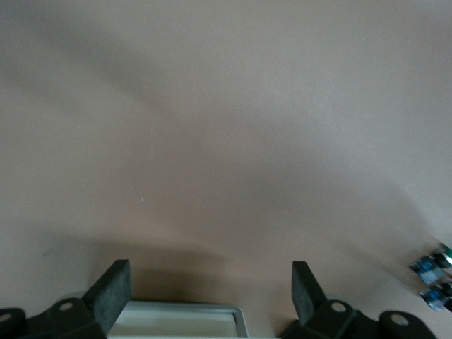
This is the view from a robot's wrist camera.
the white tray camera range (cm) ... 46.9
